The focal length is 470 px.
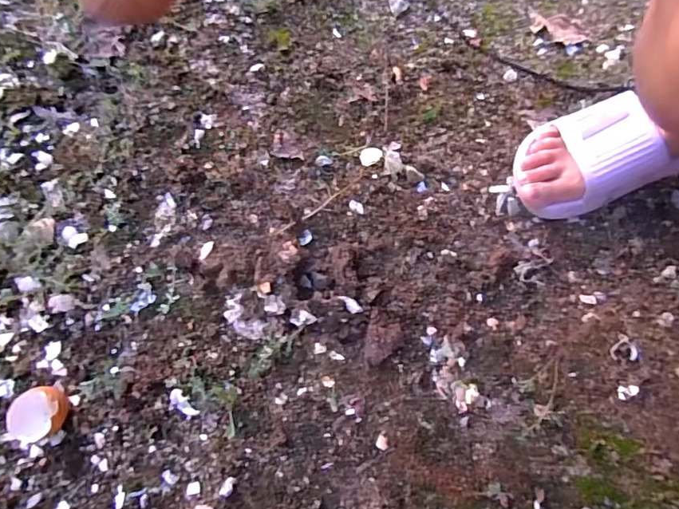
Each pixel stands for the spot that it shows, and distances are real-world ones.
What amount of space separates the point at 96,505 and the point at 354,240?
353mm

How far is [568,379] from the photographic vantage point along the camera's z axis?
1.543ft

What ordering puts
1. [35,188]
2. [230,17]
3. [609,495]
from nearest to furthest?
[609,495] < [35,188] < [230,17]

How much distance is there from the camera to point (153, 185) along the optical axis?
0.548 meters

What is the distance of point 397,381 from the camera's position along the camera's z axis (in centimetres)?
46.8

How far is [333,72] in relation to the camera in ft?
1.947

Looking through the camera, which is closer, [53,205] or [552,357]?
[552,357]

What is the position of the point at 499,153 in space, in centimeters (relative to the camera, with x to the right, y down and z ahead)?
(18.8, -11.9, 54.8)

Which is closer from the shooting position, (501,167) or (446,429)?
(446,429)

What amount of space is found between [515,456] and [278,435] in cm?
23.2

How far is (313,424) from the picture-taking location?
0.458m

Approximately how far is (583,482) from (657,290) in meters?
0.217

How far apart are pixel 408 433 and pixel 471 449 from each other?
0.062 meters

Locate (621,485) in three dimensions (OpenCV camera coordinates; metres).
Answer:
(0.265, 0.217, 0.431)

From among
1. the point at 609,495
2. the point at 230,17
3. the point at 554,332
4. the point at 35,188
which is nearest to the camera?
the point at 609,495

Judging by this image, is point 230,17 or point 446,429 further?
point 230,17

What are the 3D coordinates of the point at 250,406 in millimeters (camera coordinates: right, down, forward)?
(-88, 151, 466)

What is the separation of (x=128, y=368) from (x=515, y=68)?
57.2 centimetres

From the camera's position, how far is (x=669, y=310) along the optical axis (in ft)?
1.594

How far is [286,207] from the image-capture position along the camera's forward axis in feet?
1.734

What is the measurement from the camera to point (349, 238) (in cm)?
51.8

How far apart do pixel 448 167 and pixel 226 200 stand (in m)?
0.258

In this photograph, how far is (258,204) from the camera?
53.1cm
